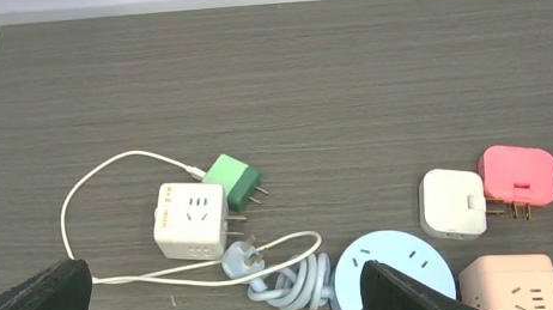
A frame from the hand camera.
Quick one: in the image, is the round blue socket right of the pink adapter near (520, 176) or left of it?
Left
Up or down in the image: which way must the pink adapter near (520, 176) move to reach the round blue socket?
Down
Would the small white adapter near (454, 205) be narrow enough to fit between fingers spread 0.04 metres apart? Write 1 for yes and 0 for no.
0
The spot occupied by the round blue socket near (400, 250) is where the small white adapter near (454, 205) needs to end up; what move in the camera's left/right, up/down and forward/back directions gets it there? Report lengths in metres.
0.06 metres to the left, 0.04 metres down, 0.03 metres back
